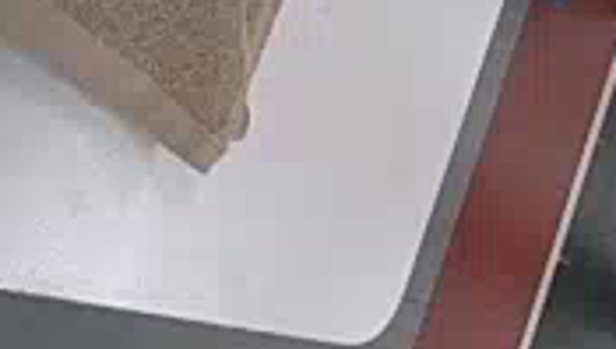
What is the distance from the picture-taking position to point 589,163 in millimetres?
2991

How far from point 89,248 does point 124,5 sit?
9.2cm

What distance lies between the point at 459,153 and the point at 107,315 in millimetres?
1128

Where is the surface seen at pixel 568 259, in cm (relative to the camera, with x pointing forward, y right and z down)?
(304.7, 108.4, 35.2)

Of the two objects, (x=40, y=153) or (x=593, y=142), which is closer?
(x=40, y=153)

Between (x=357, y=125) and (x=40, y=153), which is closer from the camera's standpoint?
(x=40, y=153)

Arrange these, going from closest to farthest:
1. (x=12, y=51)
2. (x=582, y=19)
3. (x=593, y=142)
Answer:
(x=12, y=51)
(x=582, y=19)
(x=593, y=142)

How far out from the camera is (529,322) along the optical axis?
2.87 m

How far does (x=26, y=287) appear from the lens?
0.29 meters

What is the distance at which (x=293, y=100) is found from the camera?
14.74 inches

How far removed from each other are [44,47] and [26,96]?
0.02m

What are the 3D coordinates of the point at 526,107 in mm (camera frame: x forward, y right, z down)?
(2392, 704, -218)

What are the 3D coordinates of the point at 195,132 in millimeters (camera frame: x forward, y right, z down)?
(311, -41, -16)

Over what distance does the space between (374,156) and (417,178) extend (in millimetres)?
49

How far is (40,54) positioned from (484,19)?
30.3 cm

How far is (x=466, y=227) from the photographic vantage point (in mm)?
2258

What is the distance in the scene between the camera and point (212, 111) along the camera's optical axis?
31.1cm

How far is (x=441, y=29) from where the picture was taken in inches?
18.01

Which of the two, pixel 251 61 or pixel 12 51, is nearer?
pixel 12 51

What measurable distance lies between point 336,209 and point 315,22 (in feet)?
0.34

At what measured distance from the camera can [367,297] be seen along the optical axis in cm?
45.8

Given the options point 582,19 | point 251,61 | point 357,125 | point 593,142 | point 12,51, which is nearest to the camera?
point 12,51

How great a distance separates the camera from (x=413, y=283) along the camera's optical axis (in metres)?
2.10
